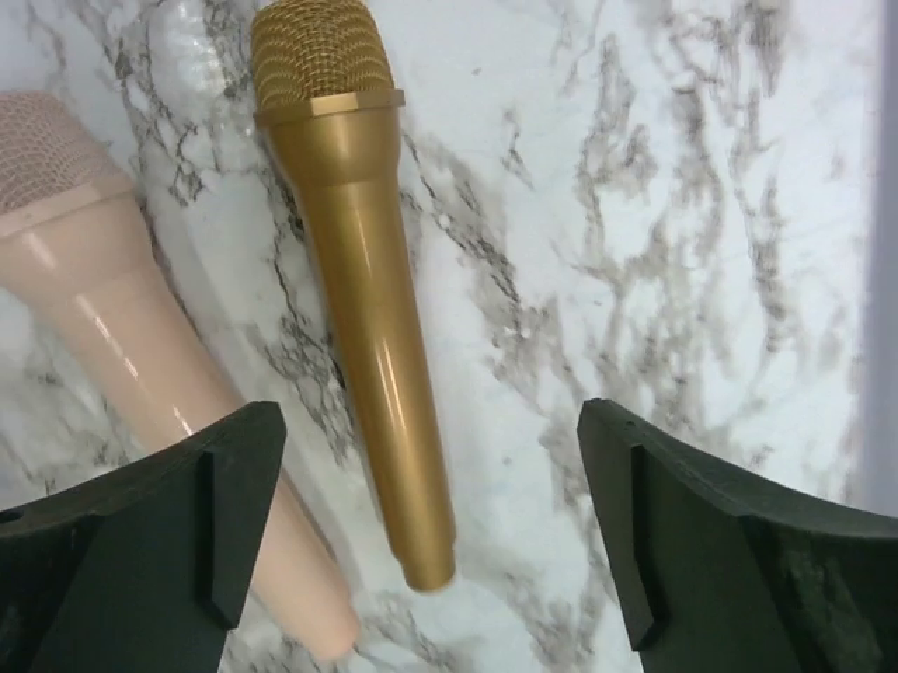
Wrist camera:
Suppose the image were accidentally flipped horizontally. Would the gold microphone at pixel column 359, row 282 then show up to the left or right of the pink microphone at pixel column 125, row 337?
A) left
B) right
A)
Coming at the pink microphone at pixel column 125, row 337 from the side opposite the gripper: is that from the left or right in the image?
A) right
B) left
B)
